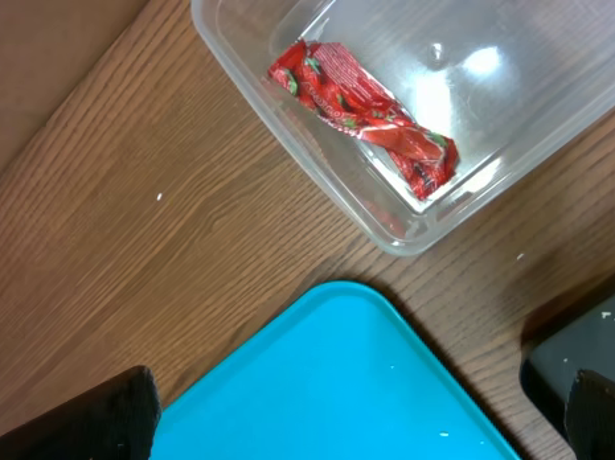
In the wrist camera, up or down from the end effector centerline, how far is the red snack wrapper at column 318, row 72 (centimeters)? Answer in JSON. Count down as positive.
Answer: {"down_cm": -5.3}
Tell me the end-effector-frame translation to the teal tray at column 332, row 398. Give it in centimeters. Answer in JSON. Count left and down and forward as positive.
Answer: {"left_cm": 2.4, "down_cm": 19.8, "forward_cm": 19.5}
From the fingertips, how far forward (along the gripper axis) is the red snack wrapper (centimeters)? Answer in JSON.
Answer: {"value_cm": 22.0}
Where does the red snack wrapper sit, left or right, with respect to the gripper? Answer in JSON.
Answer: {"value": "left"}
